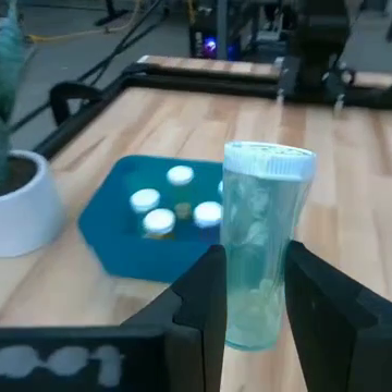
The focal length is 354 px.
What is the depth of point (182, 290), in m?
0.075
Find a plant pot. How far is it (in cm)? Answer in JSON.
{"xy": [7, 207], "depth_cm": 33.4}
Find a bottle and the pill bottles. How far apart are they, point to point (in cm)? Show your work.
Bottle: pixel (257, 256), depth ~ 10.5 cm
Pill bottles: pixel (157, 221), depth ~ 32.5 cm
Offset in the image plane ~ 7.3 cm
Depth offset = 32.5 - 10.5 = 22.0 cm
Distance = sqrt(offset in the image plane**2 + depth offset**2) = sqrt(7.3**2 + 22.0**2) = 23.2 cm
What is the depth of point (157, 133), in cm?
58.5
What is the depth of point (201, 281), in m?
0.079
